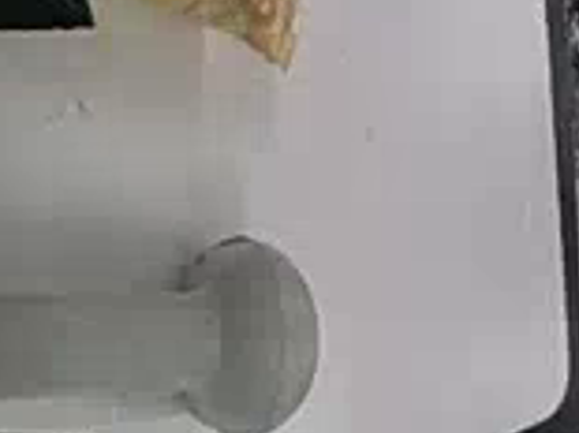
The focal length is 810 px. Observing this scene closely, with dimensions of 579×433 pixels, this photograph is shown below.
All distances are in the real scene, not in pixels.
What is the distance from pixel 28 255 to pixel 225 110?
10.8 centimetres

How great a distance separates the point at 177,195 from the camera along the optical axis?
1.072ft

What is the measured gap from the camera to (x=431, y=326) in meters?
0.441

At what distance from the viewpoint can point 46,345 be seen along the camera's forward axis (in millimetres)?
249

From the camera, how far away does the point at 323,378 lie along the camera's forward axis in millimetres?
377

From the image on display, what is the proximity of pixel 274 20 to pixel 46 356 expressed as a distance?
0.145 m

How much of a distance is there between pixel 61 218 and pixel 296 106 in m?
0.131

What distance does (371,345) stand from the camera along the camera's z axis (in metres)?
0.404

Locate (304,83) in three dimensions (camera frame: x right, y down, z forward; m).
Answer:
(0.008, -0.062, 0.384)

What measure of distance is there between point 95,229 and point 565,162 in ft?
7.156

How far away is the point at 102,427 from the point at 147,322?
51 mm

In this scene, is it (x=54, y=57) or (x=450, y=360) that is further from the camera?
(x=450, y=360)

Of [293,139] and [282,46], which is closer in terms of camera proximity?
[282,46]

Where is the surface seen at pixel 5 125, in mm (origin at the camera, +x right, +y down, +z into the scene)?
(-93, -30, 280)

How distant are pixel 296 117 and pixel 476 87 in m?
0.163

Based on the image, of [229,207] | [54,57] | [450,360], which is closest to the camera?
[54,57]

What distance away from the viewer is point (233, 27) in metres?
0.307

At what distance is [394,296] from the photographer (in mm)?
420

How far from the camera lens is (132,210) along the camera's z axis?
1.020ft

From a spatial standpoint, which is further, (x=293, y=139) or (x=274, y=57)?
(x=293, y=139)

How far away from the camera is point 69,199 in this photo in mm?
293

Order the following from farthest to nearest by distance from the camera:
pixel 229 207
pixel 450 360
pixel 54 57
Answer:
pixel 450 360, pixel 229 207, pixel 54 57

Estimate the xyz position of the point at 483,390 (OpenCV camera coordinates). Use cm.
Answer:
(11.6, 10.4, 47.4)
